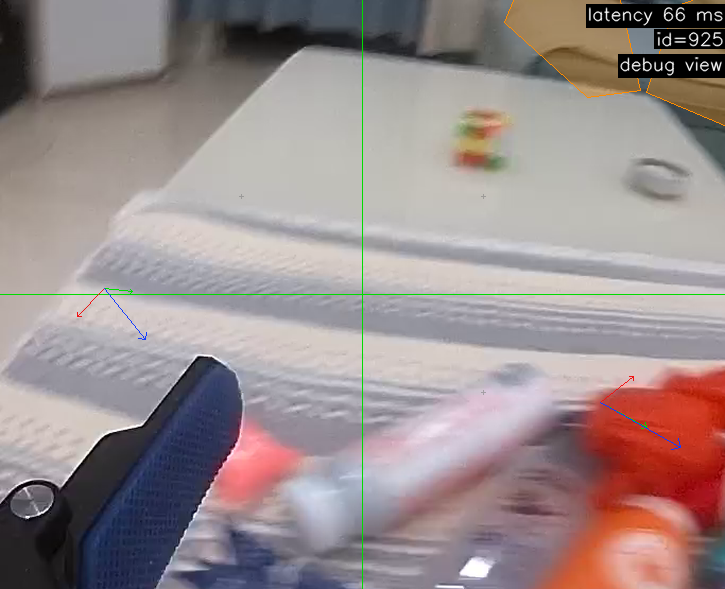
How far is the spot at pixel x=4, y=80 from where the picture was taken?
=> 5.7 ft
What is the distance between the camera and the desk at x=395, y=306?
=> 1.9 ft
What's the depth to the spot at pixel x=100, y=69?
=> 6.0 ft
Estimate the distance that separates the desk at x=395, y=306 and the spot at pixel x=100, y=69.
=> 5.4 ft
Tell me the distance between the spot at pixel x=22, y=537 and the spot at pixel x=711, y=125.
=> 4.8 ft
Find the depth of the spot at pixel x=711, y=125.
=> 4.1 ft
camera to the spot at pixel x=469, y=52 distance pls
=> 7.1 ft
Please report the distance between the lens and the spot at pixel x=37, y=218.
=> 4.7 ft
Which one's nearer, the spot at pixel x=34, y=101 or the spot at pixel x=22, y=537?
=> the spot at pixel x=22, y=537
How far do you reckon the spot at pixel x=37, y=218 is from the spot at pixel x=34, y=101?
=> 2.5 ft
